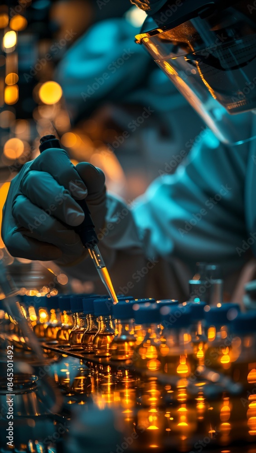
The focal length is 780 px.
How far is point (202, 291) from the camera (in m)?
1.09
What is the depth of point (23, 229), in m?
0.87
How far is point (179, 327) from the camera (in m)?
0.72
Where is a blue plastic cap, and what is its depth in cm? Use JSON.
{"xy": [221, 314], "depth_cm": 71.2}
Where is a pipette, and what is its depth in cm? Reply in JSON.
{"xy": [85, 228], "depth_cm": 81.7}
